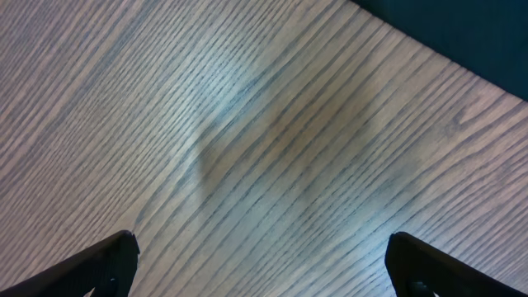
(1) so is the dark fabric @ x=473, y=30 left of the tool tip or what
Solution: no
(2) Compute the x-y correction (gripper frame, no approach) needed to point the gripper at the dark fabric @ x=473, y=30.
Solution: right by 13.4 cm, up by 6.9 cm
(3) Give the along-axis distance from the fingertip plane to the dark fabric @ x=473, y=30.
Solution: 11.4 cm
